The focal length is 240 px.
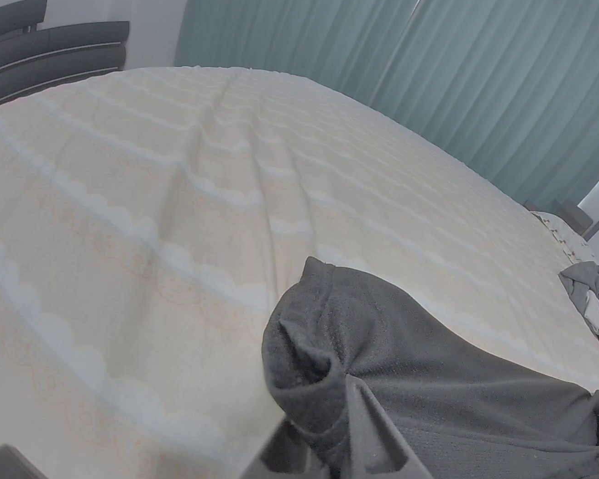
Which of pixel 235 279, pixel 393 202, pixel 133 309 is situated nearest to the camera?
pixel 133 309

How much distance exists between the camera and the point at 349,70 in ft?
4.264

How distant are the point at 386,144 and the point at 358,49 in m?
1.152

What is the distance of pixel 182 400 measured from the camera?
0.270ft

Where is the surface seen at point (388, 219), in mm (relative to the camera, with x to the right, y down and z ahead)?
(99, -24, 254)

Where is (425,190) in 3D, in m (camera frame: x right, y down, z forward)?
(0.224, -0.093, 0.386)

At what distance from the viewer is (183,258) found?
0.134 meters

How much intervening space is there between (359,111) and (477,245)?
0.699 m

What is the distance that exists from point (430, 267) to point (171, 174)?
0.251m

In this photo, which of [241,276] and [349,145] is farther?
[349,145]

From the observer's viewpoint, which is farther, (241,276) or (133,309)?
(241,276)

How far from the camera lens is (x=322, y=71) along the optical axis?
1.363 metres

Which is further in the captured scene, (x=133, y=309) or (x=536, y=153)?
(x=536, y=153)

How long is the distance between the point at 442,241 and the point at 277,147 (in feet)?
0.780

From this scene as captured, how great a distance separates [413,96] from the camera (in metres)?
1.227

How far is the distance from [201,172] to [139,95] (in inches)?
9.43

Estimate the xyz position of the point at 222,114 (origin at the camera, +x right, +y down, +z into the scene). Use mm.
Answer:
(-112, -177, 313)

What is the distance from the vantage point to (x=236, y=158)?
23.0cm

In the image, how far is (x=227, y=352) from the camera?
10.3 cm

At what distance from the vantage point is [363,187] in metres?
0.289

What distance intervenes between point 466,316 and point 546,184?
1.824 meters

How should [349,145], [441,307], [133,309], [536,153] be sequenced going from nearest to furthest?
1. [133,309]
2. [441,307]
3. [349,145]
4. [536,153]

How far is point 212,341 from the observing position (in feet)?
0.346
